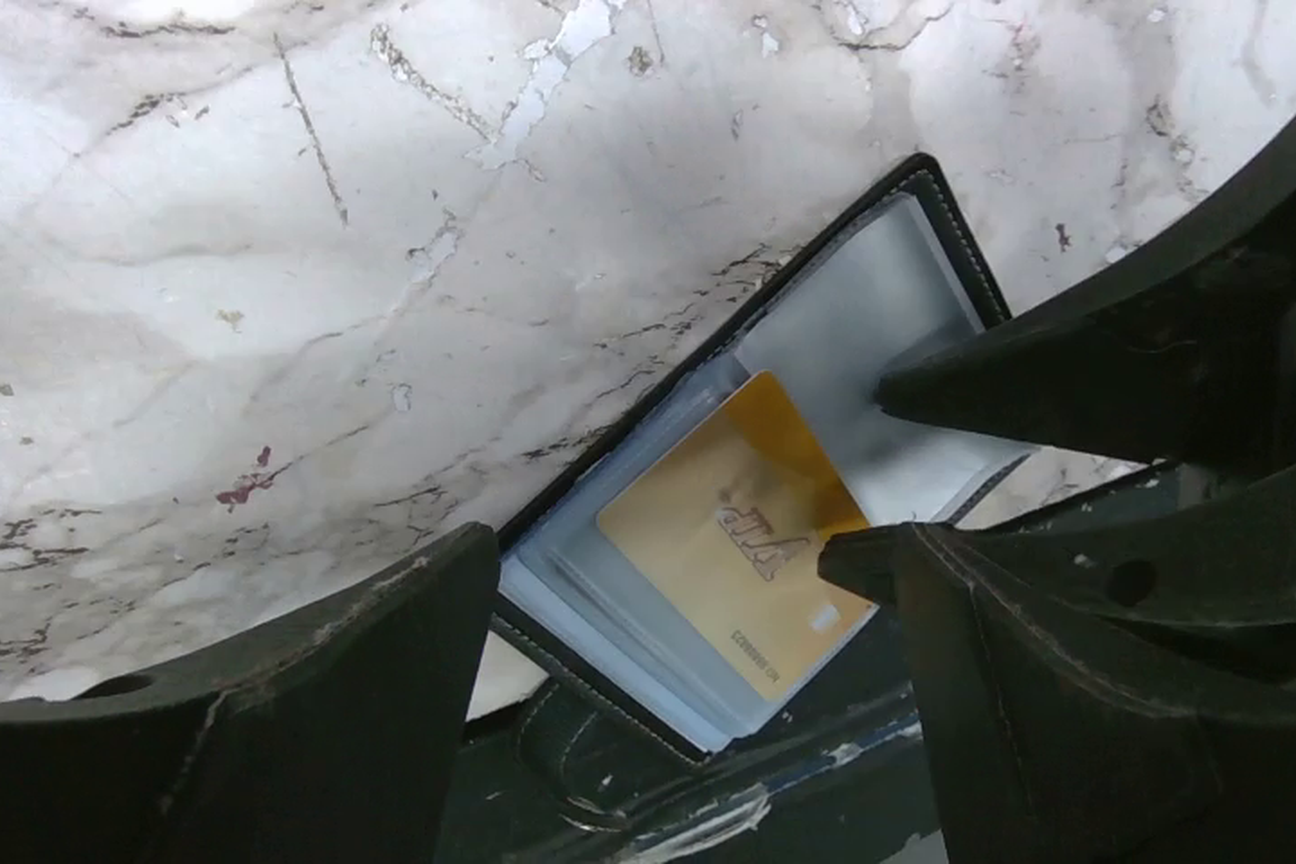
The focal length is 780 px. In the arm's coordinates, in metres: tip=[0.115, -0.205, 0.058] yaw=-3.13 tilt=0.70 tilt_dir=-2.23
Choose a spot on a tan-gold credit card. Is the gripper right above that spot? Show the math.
Tan-gold credit card: at (720, 522)
Where the gripper would land: (630, 476)
Error right in the image: about 0.022 m
Error up in the image: about -0.016 m
Image right, in the arm's axes = (cos(yaw), sin(yaw)) = (cos(-3.13), sin(-3.13)) = (-1.000, -0.012)
Image up, in the arm's axes = (-sin(yaw), cos(yaw)) = (0.012, -1.000)
Move = error right * image right + error up * image up = 0.022 * (-1.000, -0.012) + (-0.016) * (0.012, -1.000) = (-0.022, 0.016) m
Goal = tip + move = (0.115, -0.205) + (-0.022, 0.016) = (0.093, -0.189) m
Distance to move = sqrt((-0.022)^2 + 0.016^2) = 0.027 m
Lined up (within 0.02 m)? 0.027 >= 0.02, so no
